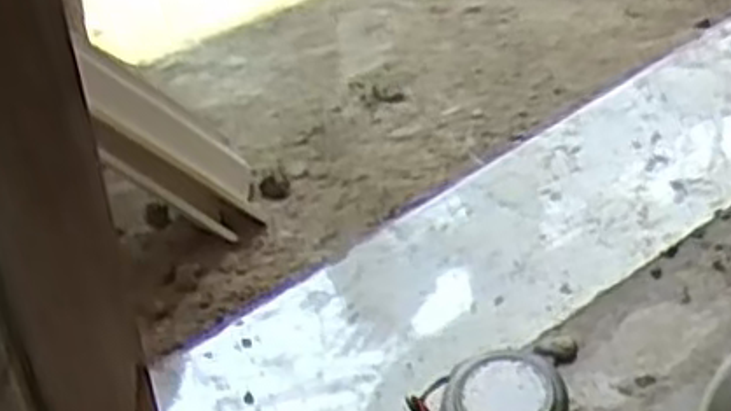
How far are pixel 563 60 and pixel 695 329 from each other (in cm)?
46.0

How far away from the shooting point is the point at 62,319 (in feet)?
1.212

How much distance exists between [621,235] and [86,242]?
380mm

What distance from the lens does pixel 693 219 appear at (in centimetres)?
65.5

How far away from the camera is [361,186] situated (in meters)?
0.826

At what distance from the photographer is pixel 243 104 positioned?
93.8 cm

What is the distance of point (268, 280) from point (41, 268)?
380 mm

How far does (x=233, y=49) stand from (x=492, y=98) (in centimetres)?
24.8

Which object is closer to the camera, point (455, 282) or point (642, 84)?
point (455, 282)

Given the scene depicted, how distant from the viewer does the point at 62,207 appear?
347mm

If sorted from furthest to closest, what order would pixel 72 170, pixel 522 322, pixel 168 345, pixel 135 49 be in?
pixel 135 49, pixel 168 345, pixel 522 322, pixel 72 170

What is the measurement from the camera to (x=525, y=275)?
2.053 feet

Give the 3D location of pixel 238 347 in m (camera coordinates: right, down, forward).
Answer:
(-0.067, 0.075, 0.590)

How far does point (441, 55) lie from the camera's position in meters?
1.003

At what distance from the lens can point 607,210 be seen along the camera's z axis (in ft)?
2.197

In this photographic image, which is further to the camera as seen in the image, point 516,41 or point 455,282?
point 516,41

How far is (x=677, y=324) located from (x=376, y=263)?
17.4cm

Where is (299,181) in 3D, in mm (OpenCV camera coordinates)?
(-49, -19, 838)

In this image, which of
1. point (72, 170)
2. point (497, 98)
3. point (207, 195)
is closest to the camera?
point (72, 170)

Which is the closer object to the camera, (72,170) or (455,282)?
(72,170)

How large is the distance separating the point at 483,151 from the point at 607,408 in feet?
1.189

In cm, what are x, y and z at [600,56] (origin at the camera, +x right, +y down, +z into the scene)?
(21.1, -13.4, 97.7)

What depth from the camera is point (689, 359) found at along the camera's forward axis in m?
0.550
